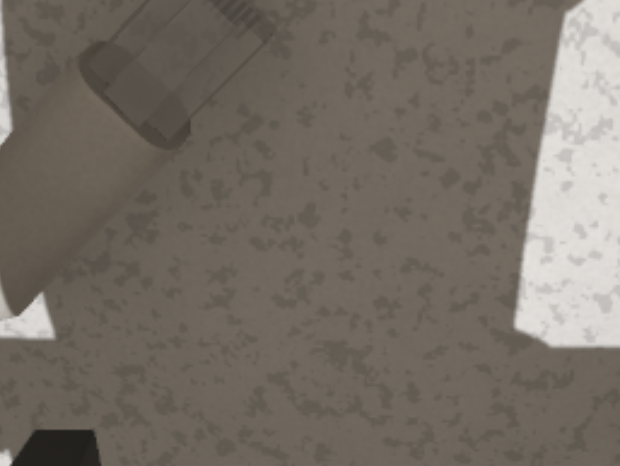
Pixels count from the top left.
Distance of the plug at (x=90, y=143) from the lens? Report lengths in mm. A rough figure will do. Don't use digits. Ninety-eight millimetres.
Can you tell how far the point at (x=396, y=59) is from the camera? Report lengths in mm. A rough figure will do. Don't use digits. One hundred three millimetres.
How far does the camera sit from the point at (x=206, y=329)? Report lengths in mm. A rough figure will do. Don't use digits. One hundred twenty-two millimetres.
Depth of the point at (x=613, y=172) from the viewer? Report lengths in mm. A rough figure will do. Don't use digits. One hundred four millimetres.
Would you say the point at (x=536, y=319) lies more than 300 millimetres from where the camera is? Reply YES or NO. NO.
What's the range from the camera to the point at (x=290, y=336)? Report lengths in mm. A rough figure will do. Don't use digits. One hundred twenty-one millimetres.
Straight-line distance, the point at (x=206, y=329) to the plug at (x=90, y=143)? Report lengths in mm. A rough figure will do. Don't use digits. Thirty-three millimetres.
